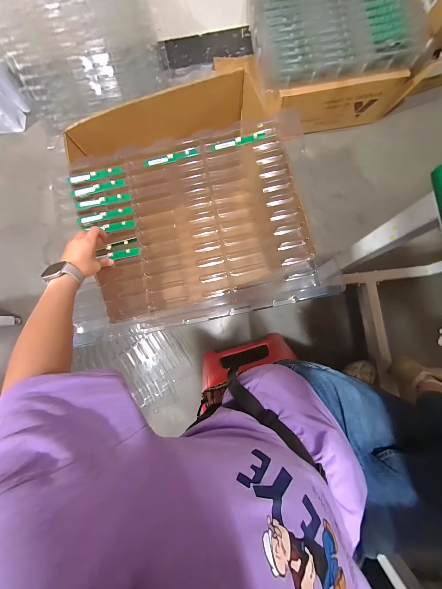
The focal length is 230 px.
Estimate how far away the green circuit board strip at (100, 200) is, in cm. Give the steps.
Edges: (75, 205), (130, 197)
True size ≈ 14.0 cm
Size in pixels = √((130 − 75)² + (205 − 197)²) = 56 px
Depth = focal length × true size / size in pixels = 230 × 14.0 / 56 = 57.5 cm
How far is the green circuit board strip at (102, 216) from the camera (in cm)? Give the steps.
Edges: (79, 223), (132, 211)
True size ≈ 13.5 cm
Size in pixels = √((132 − 79)² + (223 − 211)²) = 54 px
Depth = focal length × true size / size in pixels = 230 × 13.5 / 54 = 57.5 cm
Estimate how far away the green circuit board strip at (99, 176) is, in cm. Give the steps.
Edges: (70, 180), (122, 170)
True size ≈ 13.6 cm
Size in pixels = √((122 − 70)² + (180 − 170)²) = 53 px
Depth = focal length × true size / size in pixels = 230 × 13.6 / 53 = 59.0 cm
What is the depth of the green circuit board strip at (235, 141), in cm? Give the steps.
Edges: (210, 149), (266, 134)
True size ≈ 14.6 cm
Size in pixels = √((266 − 210)² + (149 − 134)²) = 58 px
Depth = focal length × true size / size in pixels = 230 × 14.6 / 58 = 57.9 cm
